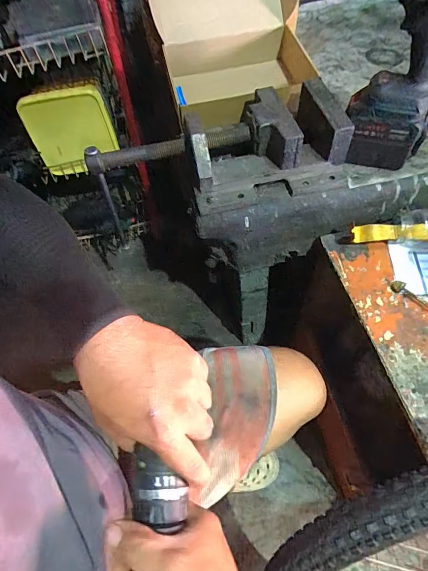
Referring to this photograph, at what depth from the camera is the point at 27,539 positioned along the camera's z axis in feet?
0.931

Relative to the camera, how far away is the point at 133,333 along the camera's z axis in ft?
0.989

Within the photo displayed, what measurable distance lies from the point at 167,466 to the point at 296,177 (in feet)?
1.548

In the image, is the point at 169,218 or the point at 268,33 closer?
the point at 268,33

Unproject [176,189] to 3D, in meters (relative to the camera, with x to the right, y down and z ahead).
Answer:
(-0.125, -0.317, 1.168)

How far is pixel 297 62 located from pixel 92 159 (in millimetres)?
529

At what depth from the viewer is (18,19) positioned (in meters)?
0.710

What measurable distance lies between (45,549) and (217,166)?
534 mm

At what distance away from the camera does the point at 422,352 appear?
51.3 cm

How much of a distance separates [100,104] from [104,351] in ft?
2.427

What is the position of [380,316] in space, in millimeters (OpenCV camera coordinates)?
(258, 48, 547)

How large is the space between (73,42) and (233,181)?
0.452 meters

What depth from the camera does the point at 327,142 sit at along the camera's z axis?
1.903 feet

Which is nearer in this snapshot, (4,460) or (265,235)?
(4,460)

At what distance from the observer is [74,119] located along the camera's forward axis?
0.834m

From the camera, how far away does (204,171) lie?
0.561 m

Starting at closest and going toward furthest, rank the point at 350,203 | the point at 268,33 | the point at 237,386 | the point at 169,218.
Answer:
1. the point at 237,386
2. the point at 350,203
3. the point at 268,33
4. the point at 169,218

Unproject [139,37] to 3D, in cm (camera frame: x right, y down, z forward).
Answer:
(-18.3, -60.8, 86.5)

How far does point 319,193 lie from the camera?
0.590m

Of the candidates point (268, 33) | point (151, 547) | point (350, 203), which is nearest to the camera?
point (151, 547)

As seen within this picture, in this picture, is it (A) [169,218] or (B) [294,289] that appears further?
(A) [169,218]

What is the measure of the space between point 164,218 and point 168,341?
1015 mm

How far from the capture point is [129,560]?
0.908 feet
